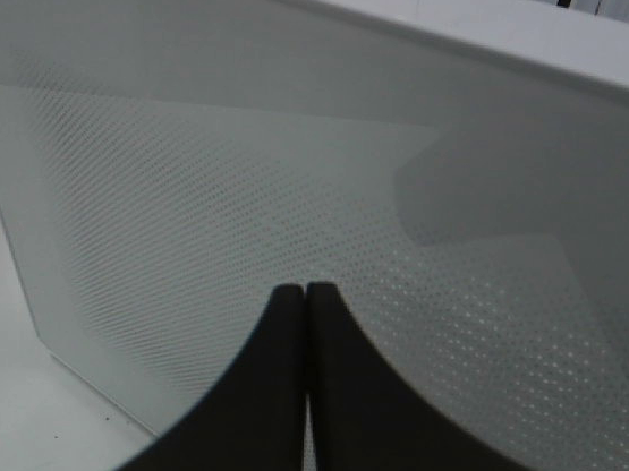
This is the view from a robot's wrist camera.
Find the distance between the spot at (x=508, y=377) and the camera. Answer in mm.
around 148 mm
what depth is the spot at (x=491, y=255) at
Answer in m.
around 0.131 m
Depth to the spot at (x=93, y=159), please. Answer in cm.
around 20.7 cm
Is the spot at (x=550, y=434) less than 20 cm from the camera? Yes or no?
yes
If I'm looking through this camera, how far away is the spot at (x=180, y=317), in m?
around 0.231 m
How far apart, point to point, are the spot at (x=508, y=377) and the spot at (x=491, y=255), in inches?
around 1.4 in
